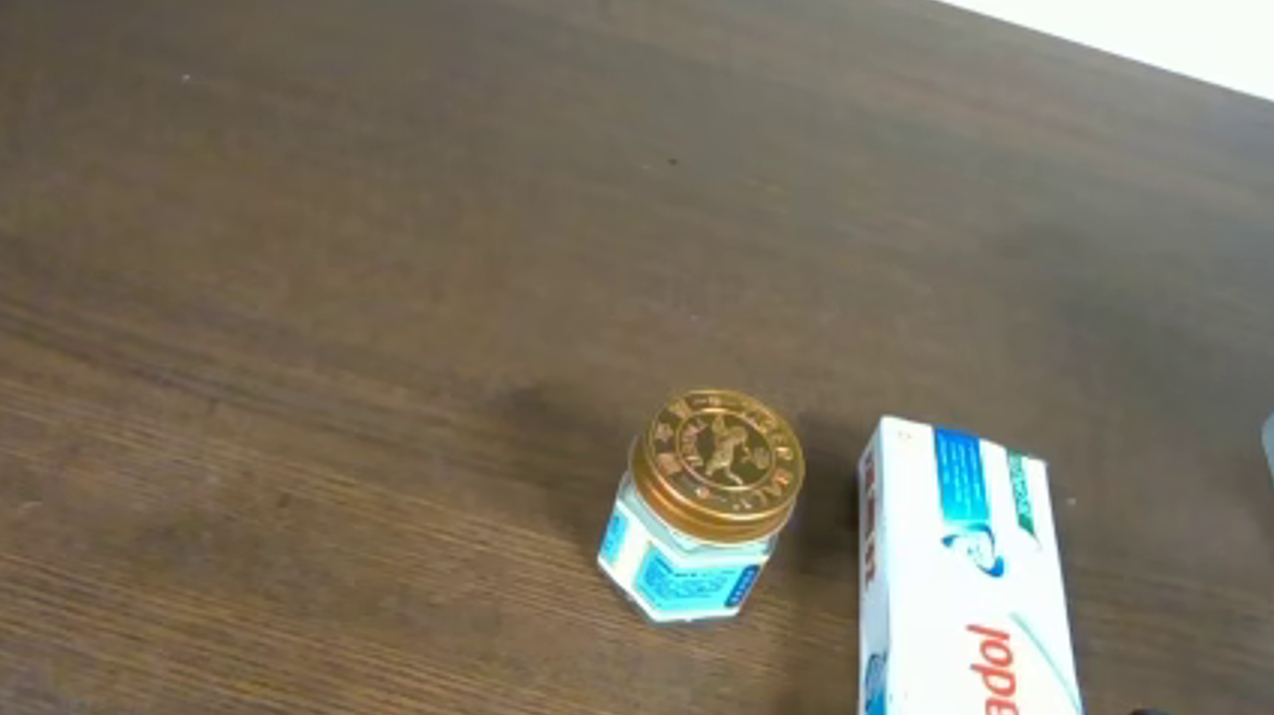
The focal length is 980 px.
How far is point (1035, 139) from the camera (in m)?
0.471
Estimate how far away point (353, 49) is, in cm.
40.0
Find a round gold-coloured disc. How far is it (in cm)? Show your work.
Location: (719, 452)
Endpoints: (647, 429), (792, 501)
Span in pixels = √((792 − 647)² + (501 − 429)²) = 162 px
Actual span ≈ 3.7 cm
Depth = focal length × actual span ÷ span in pixels = 980 × 3.7 ÷ 162 = 22.4 cm
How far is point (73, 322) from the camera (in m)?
0.277
